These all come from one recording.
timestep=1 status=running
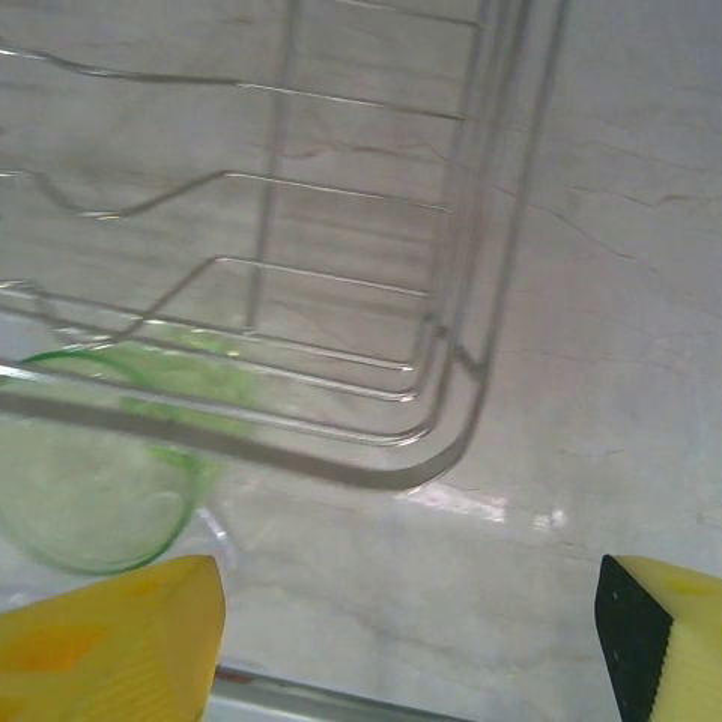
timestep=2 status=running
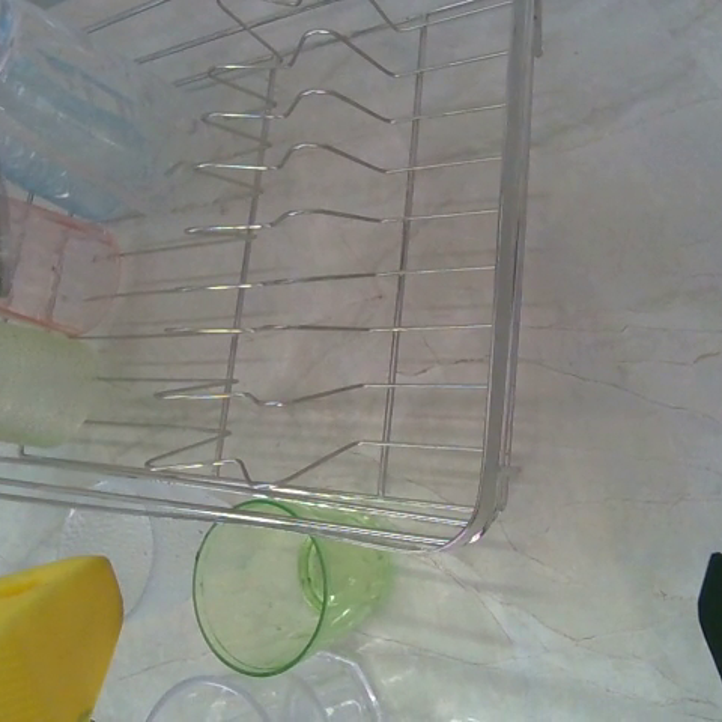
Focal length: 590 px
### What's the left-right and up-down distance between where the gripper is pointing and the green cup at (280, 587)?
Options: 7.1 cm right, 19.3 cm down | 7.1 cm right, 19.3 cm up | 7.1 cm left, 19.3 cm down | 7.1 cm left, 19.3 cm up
7.1 cm left, 19.3 cm down

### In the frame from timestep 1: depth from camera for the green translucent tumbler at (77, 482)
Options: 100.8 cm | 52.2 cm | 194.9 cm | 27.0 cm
27.0 cm

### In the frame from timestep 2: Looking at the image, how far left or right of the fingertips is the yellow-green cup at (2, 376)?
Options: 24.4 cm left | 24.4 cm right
24.4 cm left

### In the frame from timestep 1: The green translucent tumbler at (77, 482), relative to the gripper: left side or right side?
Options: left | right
left

